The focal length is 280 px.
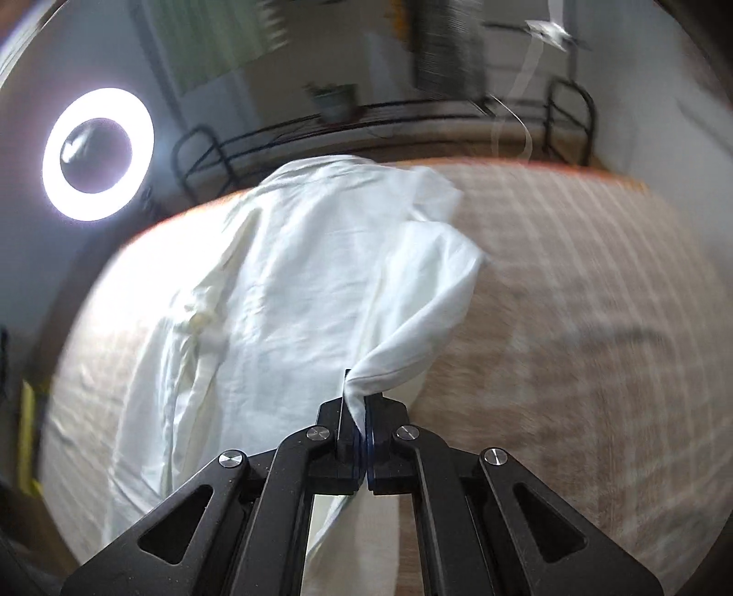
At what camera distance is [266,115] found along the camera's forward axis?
1050 millimetres

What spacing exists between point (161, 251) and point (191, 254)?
102 mm

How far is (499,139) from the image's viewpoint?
3.153ft

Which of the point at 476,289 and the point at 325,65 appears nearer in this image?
the point at 476,289

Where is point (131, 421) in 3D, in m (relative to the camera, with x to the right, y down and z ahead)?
(-0.235, 0.119, 0.200)

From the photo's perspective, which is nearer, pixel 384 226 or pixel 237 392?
pixel 237 392

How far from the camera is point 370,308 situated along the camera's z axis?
0.213 m

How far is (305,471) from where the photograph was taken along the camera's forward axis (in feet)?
0.207

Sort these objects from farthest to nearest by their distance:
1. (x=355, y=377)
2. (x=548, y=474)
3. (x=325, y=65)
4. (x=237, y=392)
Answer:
(x=325, y=65), (x=237, y=392), (x=548, y=474), (x=355, y=377)

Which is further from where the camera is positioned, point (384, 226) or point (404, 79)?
point (404, 79)

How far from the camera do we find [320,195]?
0.323m

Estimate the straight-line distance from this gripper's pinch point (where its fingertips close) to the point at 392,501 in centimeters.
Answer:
8.4

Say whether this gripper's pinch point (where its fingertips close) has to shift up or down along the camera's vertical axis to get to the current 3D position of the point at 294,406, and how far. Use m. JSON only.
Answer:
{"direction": "down", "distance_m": 0.034}

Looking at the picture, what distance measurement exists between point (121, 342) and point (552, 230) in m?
0.534

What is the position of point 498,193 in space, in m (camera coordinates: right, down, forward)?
(0.159, -0.130, 0.280)

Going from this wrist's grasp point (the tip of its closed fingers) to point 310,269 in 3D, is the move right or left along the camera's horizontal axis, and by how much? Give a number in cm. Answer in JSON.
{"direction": "left", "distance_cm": 4.7}

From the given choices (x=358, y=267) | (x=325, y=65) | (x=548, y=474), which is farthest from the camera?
(x=325, y=65)

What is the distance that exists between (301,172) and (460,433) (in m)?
0.373

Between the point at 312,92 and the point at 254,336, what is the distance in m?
0.825

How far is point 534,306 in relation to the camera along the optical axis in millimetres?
195

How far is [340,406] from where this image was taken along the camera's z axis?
98 millimetres

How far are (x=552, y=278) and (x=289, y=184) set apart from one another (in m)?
0.339

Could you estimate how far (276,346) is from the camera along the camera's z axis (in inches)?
8.48

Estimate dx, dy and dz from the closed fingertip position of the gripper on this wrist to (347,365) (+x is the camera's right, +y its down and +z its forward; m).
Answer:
(-0.011, 0.005, 0.064)

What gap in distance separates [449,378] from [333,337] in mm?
89

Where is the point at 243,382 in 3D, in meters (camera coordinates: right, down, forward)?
(-0.092, 0.060, 0.203)

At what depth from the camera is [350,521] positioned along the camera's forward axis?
5.22 inches
